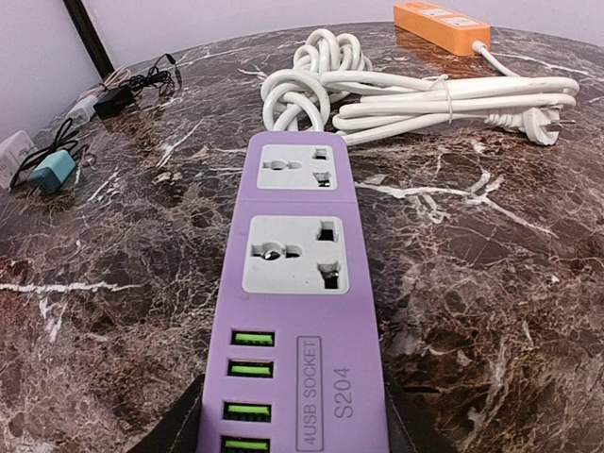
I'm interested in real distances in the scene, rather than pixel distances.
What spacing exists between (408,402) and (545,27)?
55.2cm

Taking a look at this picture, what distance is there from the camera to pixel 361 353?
85mm

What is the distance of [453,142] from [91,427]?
0.258 meters

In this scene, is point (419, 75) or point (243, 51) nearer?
point (419, 75)

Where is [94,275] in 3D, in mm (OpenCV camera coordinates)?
(-126, 30, 178)

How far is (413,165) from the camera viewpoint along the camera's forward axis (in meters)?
0.179

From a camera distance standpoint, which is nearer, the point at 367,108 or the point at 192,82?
the point at 367,108

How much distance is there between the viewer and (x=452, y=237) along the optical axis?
0.141m

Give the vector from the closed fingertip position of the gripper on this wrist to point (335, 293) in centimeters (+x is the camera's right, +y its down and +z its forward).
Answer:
(1.3, -3.2, 0.5)

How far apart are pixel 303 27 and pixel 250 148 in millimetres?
401

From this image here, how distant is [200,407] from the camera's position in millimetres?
76

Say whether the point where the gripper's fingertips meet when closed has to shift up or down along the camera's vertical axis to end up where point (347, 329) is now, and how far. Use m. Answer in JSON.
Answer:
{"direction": "up", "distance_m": 0.022}

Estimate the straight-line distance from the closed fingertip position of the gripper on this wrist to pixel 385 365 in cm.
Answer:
3.8

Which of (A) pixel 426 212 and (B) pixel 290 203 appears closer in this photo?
(B) pixel 290 203

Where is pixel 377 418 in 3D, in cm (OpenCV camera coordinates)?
(2.1, 4.9, 7.1)

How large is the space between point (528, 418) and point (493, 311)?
46mm

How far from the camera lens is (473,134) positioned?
7.35 inches

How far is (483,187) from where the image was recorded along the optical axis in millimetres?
156

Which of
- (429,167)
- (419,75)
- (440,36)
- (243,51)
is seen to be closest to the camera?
(429,167)

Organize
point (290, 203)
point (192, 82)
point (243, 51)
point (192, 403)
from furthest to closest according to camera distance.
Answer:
point (243, 51), point (192, 82), point (290, 203), point (192, 403)

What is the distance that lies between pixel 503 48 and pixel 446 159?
9.71 inches

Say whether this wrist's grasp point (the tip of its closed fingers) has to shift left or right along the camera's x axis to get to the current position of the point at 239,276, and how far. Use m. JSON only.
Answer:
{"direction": "left", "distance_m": 0.018}

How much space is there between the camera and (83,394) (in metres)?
0.123

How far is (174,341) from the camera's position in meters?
0.137

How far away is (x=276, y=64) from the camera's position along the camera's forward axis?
34.2 cm

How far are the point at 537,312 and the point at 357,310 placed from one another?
84 mm

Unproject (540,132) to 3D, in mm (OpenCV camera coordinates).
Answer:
(155, -60, 156)
